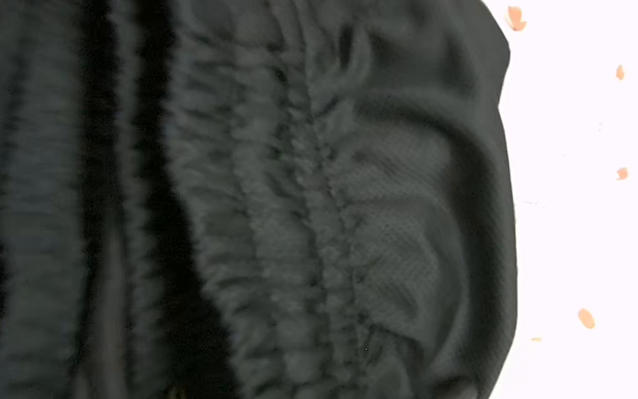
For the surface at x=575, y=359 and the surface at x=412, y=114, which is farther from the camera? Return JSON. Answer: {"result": "surface at x=575, y=359"}
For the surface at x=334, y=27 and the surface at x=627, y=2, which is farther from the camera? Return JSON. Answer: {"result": "surface at x=627, y=2"}
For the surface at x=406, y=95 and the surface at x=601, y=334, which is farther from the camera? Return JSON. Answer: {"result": "surface at x=601, y=334"}
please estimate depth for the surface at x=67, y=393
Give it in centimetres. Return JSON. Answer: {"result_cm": 9.1}
